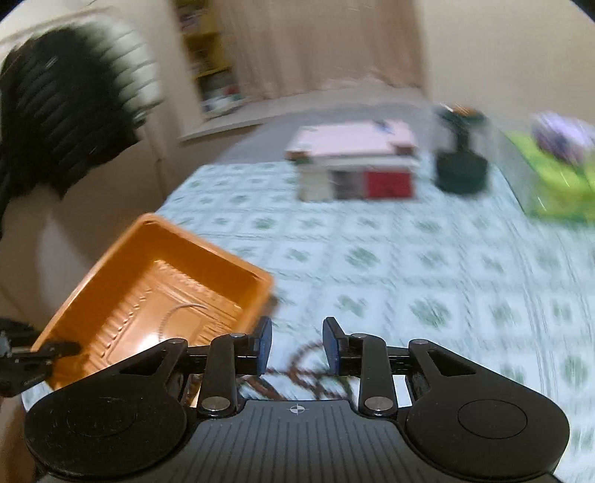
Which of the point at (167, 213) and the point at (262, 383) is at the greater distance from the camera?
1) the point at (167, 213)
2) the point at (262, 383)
1) the point at (167, 213)
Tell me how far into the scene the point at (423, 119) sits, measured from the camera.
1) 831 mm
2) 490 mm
1) 831 mm
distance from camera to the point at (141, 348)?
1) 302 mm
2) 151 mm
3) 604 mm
1) 302 mm
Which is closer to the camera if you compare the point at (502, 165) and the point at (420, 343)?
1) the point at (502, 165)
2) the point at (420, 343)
2) the point at (420, 343)
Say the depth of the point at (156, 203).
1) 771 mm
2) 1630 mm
2) 1630 mm
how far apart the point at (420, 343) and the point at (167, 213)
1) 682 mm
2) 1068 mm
1) 682 mm
